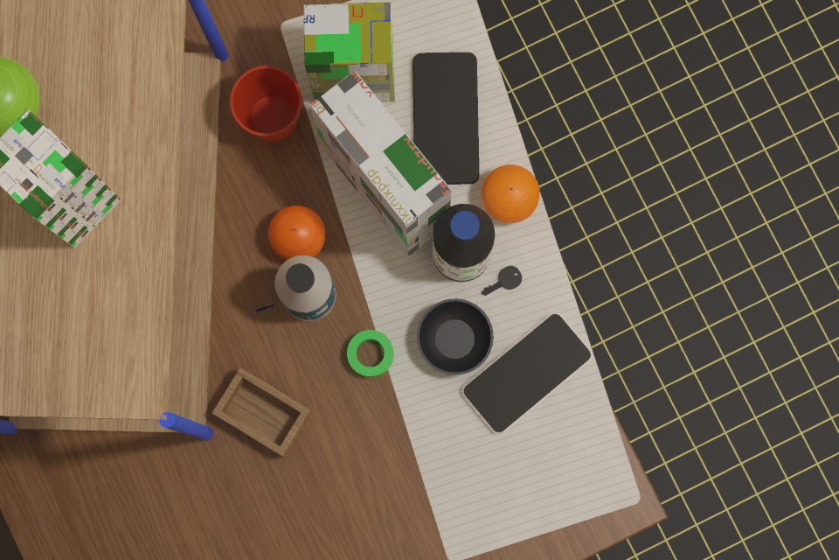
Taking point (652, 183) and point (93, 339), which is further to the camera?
point (652, 183)

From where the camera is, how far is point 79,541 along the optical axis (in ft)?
6.590

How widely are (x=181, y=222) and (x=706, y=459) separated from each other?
3.145 feet

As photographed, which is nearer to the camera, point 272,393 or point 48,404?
point 48,404

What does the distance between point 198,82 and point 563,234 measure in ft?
2.544

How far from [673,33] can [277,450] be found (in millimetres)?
1058

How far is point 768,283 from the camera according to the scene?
264.9 cm

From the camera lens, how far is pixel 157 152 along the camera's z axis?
5.747ft

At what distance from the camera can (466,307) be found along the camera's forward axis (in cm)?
202.0

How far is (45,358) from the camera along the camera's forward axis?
172.6 centimetres

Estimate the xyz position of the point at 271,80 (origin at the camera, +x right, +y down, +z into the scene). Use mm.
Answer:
(-169, -226, 2025)

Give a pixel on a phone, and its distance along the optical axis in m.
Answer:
(526,373), 2.021 m

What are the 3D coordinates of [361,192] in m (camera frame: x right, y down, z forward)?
(-0.066, -0.099, 2.012)

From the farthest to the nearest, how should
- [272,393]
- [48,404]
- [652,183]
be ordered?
[652,183] → [272,393] → [48,404]

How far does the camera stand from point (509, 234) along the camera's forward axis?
205.0cm

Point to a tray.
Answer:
(262, 412)

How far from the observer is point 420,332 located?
2.010 metres

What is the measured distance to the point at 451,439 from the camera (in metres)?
2.020

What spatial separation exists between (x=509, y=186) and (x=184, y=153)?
379mm
